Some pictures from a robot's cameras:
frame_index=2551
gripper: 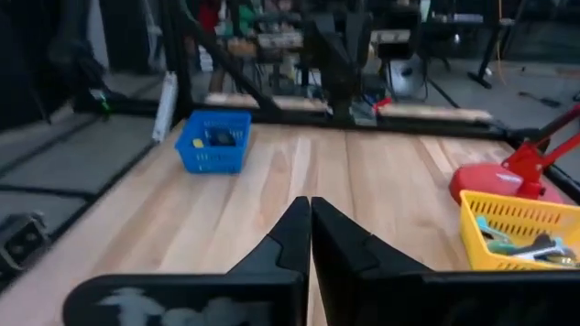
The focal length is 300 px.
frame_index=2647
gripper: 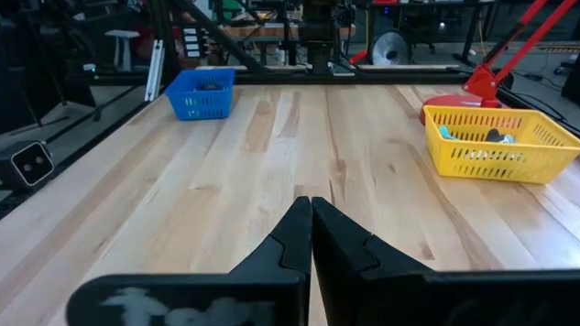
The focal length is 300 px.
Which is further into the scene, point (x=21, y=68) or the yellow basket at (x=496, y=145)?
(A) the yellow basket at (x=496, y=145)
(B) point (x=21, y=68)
(B)
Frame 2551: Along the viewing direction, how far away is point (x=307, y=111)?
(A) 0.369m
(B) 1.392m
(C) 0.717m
(C)
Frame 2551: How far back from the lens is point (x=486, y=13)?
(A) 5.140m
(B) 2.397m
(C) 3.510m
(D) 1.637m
(C)
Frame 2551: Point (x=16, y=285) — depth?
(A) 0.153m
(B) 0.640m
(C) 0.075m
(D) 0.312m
(D)
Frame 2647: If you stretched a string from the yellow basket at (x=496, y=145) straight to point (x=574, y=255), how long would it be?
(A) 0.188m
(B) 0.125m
(B)
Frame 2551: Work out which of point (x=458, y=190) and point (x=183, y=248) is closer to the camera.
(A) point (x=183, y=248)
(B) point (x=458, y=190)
(A)
